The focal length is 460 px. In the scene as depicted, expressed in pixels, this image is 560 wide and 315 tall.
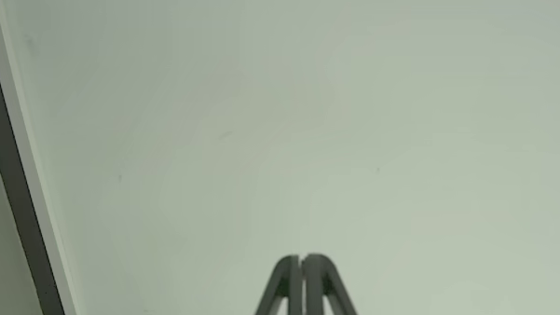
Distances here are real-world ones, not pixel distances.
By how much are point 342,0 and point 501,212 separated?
0.417 m

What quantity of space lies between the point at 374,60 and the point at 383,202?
0.223 m

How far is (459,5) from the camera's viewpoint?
2.106ft

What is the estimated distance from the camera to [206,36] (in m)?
0.672

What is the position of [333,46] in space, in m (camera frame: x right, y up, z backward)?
(0.076, 0.154, -0.668)

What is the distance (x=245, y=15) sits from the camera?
661mm

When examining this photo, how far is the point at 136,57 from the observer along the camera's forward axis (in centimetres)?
68.7

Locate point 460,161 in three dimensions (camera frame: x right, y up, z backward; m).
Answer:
(0.284, -0.007, -0.708)

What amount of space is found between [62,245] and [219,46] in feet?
1.467

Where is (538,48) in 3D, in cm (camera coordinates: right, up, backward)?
(36.3, 15.2, -65.0)

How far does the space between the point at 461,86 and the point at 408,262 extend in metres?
0.302

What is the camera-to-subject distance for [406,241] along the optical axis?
75.6 centimetres

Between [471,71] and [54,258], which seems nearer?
[471,71]

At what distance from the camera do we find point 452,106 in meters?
0.684

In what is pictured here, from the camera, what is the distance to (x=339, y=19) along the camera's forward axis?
656 millimetres

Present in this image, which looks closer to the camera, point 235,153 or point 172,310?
point 235,153

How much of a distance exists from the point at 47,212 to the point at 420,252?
63.8 centimetres

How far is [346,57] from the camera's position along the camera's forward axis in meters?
0.671

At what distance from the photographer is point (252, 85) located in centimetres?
69.1

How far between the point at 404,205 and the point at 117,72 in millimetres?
486

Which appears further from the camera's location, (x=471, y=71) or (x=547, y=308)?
(x=547, y=308)
